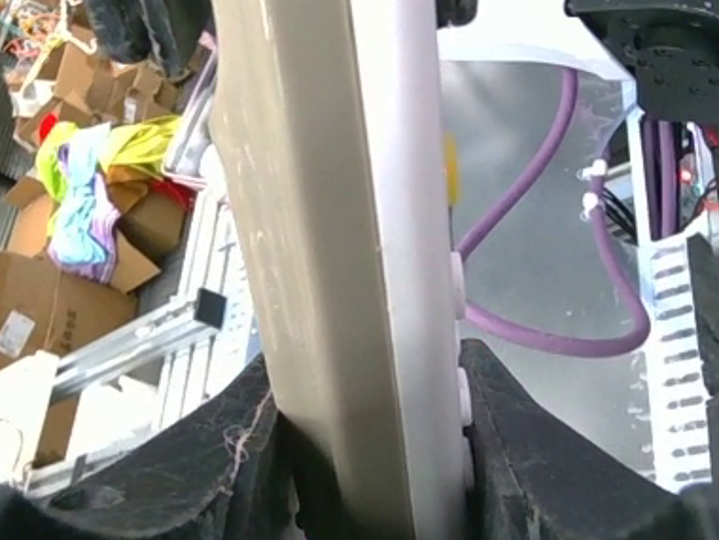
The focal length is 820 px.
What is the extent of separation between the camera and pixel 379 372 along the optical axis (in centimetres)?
9.1

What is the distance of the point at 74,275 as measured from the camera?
8.814 ft

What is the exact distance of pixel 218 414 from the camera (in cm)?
10.1

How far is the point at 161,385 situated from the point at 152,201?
2046 millimetres

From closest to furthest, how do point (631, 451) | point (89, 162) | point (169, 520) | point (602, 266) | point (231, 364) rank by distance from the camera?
point (169, 520)
point (631, 451)
point (602, 266)
point (231, 364)
point (89, 162)

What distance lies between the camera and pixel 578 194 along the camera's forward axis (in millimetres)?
455

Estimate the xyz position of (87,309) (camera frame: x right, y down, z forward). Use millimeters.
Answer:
(-864, 125, 2660)

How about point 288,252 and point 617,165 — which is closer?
point 288,252

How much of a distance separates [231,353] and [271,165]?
0.59 meters

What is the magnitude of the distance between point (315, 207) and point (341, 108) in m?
0.01

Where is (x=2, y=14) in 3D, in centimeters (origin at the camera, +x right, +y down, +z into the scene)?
(-166.1, -119.4, 386.2)

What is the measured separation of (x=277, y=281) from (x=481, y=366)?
41mm

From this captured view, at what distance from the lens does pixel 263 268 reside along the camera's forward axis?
92 millimetres

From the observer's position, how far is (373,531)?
9.9cm

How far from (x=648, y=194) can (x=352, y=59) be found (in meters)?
0.38

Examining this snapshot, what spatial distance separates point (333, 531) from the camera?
103 millimetres

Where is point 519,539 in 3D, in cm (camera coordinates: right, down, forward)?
(1.3, 2.1, 6.3)

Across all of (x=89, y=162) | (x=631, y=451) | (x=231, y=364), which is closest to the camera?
(x=631, y=451)

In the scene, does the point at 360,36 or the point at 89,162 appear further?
the point at 89,162

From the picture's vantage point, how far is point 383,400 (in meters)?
0.09

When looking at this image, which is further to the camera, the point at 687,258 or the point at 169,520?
the point at 687,258

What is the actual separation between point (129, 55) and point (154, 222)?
2693 millimetres

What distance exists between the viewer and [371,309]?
0.09 metres
